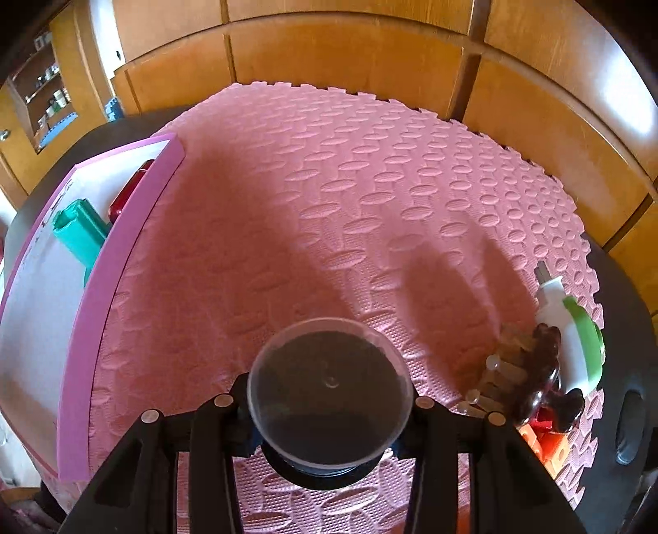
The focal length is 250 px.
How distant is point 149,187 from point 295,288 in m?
0.153

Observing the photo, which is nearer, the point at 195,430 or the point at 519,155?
the point at 195,430

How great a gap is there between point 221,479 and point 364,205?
0.179 meters

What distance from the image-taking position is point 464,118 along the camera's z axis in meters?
0.259

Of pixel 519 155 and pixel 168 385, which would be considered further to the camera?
pixel 519 155

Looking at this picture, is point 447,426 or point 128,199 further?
point 128,199

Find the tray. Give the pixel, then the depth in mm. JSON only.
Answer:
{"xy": [123, 247], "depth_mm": 142}

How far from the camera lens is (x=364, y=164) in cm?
20.1

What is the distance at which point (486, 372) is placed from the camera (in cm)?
11.8

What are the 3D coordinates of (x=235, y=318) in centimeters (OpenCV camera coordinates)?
(-5.0, 1.8, 13.6)

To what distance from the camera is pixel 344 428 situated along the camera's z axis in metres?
0.067

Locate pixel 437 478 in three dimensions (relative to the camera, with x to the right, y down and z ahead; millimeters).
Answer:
(28, 48, 45)

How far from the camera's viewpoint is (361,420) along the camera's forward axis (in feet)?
0.221

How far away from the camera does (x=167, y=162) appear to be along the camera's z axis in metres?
0.180

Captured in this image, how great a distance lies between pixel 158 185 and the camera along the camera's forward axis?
174 mm

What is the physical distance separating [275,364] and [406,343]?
0.274 ft

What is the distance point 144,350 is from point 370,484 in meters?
0.148

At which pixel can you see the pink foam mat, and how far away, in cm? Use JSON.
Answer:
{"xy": [350, 197], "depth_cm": 18.1}

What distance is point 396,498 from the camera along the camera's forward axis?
3.61 inches
